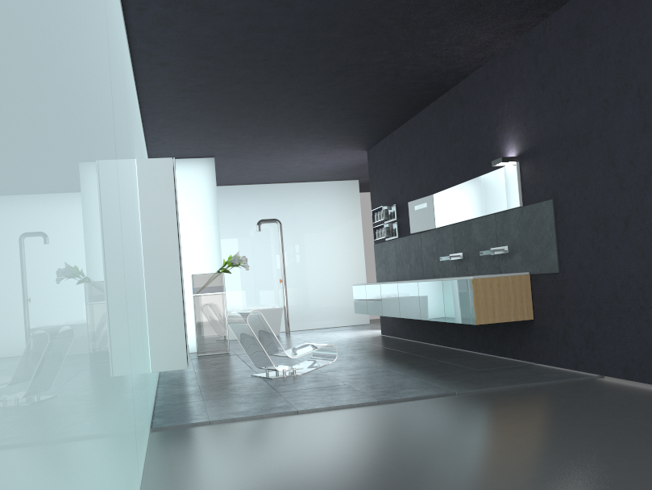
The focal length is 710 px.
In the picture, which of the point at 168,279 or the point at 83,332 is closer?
the point at 83,332

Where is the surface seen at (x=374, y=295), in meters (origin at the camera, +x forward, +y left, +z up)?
(12.21, -0.83, -0.86)

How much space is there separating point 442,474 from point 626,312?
3.38 meters

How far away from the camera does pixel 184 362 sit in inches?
292

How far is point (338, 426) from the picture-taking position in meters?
5.71

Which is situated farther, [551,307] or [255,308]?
[255,308]

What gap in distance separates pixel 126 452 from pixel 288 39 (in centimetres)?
541

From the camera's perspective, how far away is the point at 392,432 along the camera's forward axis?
533cm

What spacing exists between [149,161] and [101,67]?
3.92m

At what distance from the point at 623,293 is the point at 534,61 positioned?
2.88 meters

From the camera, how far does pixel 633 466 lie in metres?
3.94

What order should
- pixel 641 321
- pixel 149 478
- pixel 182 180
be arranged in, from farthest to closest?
pixel 182 180 > pixel 641 321 > pixel 149 478

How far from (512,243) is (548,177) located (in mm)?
1150

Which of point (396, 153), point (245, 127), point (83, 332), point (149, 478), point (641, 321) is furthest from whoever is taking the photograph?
point (396, 153)

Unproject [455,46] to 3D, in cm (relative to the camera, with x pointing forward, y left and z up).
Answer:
(844, -152, 232)

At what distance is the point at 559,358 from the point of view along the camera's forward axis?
783cm

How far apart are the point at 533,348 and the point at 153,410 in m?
4.39

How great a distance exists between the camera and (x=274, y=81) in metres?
9.30

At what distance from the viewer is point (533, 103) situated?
26.5ft

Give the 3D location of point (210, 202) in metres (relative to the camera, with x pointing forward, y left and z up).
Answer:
(14.05, 2.25, 0.83)

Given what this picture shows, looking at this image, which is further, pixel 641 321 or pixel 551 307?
pixel 551 307

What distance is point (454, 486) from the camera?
151 inches

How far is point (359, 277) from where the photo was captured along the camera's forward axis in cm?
1854
